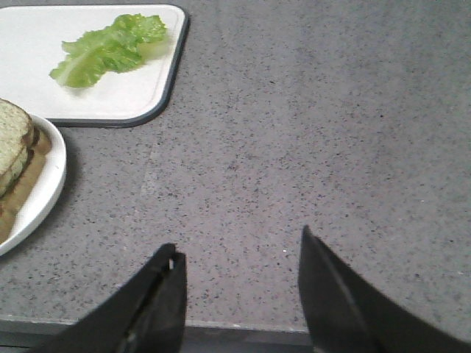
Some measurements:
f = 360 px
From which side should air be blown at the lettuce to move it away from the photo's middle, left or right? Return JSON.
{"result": "right"}

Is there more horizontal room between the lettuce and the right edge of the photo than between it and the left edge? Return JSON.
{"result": "yes"}

